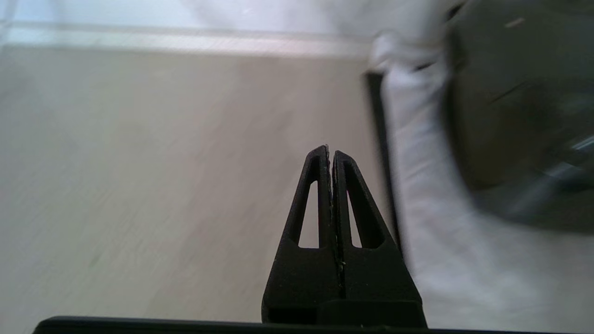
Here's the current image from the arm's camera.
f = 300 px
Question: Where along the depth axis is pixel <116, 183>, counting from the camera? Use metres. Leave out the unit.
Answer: 0.401

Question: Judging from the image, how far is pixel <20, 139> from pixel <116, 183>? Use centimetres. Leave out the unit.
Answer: 18.1

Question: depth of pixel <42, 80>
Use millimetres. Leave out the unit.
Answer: 523

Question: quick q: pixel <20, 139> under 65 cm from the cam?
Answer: yes

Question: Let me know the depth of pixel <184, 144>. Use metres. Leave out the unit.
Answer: 0.447

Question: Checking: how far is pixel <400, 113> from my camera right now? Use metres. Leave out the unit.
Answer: 0.511

